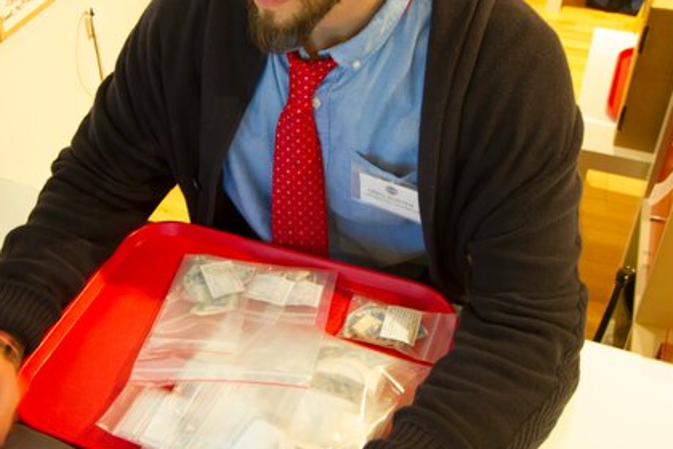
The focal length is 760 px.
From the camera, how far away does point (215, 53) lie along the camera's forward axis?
3.32 feet

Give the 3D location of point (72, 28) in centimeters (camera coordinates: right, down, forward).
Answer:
(-76, -57, 211)

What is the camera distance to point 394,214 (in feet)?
3.45

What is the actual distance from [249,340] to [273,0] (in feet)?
1.35

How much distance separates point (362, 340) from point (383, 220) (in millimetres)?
264

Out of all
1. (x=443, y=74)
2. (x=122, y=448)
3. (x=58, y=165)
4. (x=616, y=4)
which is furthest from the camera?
(x=616, y=4)

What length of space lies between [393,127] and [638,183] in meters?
1.75

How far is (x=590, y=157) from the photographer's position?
6.87 ft

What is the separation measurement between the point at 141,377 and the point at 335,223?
405mm

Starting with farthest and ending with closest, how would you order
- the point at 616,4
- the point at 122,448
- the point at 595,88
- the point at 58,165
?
the point at 616,4 > the point at 595,88 > the point at 58,165 > the point at 122,448

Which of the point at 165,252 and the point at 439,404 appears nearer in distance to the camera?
the point at 439,404

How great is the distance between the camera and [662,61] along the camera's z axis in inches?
72.7

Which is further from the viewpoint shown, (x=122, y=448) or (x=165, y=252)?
(x=165, y=252)

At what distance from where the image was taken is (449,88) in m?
0.91

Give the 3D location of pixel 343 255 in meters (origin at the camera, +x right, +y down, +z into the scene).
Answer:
(0.01, 0.05, 1.14)

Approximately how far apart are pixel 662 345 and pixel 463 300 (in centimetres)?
71

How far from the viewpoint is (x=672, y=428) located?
2.88 feet

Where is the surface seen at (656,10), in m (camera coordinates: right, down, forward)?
(0.70, -0.48, 1.74)

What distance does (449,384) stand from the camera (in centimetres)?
80

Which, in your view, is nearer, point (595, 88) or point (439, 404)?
point (439, 404)

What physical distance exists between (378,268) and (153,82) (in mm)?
428

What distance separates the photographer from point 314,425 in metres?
0.76

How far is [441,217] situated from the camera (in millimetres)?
1004
